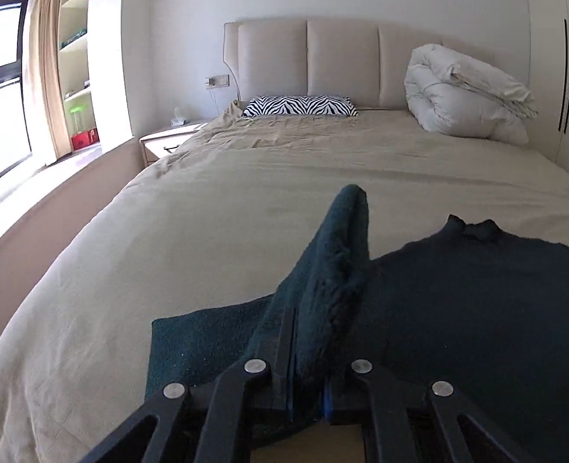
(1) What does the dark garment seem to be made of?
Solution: Soft knitted fabric
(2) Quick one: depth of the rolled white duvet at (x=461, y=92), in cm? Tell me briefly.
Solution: 85.2 cm.
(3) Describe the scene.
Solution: A bedroom has a large bed with a beige sheet, and a dark long-sleeved garment is spread across it. A black gripper at the bottom is at one of the garment's sleeves, which is raised off the bed. A window is on the left, and a patterned pillow and a bundled white duvet are near the head of the bed.
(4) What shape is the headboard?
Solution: It is a wide rectangle with rounded corners.
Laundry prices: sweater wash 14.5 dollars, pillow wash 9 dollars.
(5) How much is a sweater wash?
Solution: 14.5 dollars
